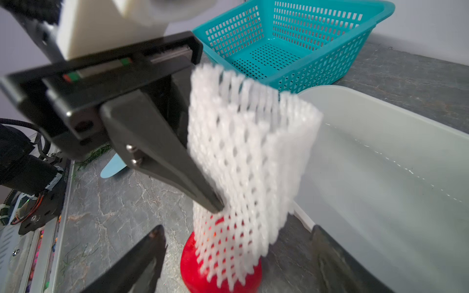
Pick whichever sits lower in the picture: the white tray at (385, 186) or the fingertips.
In the picture, the fingertips appear lower than the white tray at (385, 186).
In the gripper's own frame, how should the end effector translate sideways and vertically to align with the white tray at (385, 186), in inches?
It's 6.9 inches to the right and 1.7 inches down in the gripper's frame.
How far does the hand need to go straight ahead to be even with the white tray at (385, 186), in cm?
9.0 centimeters.
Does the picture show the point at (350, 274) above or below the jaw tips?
The point at (350, 274) appears below the jaw tips in the picture.
